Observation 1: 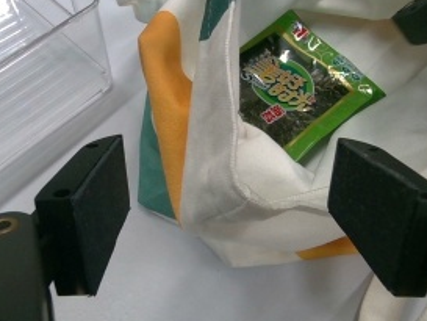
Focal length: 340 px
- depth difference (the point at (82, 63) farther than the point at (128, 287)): 7 cm
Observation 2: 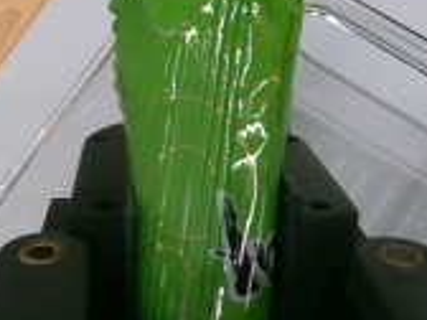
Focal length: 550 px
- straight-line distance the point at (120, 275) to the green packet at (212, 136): 3 cm
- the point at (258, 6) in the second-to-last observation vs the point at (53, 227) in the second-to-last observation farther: The point at (258, 6) in the second-to-last observation
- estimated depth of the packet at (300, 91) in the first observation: 27 cm
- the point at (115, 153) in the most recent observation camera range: 10 cm
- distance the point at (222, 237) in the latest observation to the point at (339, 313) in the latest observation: 2 cm
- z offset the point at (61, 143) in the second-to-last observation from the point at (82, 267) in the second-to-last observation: 17 cm
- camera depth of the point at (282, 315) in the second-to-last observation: 21 cm
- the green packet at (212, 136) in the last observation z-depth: 9 cm
